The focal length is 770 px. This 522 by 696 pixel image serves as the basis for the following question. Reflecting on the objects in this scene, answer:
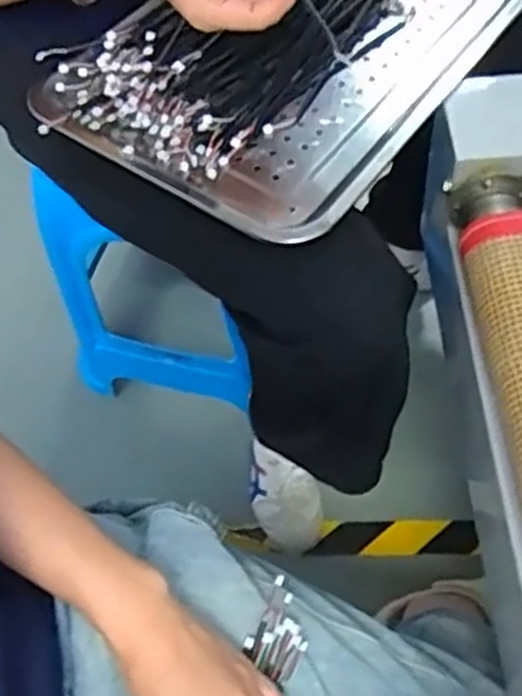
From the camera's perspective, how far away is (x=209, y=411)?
1.166m

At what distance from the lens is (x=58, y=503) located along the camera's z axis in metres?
0.462

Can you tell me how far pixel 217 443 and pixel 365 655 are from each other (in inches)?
25.71

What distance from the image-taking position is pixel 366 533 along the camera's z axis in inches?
40.33

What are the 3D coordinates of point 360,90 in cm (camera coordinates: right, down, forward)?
(8.2, -21.3, 62.0)

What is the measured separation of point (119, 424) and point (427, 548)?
0.489m

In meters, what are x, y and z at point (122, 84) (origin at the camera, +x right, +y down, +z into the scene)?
(-0.109, -0.209, 0.611)

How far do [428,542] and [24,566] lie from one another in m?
0.663

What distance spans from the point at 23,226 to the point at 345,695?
0.889 m

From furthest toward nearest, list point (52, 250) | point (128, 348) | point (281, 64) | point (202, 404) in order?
point (202, 404) > point (128, 348) > point (52, 250) > point (281, 64)

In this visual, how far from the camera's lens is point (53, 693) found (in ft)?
1.469

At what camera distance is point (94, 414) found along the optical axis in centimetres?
119.1

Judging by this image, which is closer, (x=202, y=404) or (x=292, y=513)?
(x=292, y=513)

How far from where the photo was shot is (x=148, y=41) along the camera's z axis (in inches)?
24.67

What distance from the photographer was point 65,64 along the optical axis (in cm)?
62.8

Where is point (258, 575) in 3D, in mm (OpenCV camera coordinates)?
(-1, 156, 543)

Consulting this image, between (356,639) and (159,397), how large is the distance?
692 mm

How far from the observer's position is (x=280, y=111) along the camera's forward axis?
1.997 ft

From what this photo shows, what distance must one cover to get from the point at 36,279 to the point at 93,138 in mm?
629

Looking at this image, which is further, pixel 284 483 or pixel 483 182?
pixel 284 483

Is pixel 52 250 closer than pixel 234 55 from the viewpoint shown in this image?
No

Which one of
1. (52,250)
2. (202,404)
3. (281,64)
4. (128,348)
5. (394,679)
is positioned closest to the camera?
(394,679)

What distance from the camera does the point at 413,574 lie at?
98.8 cm
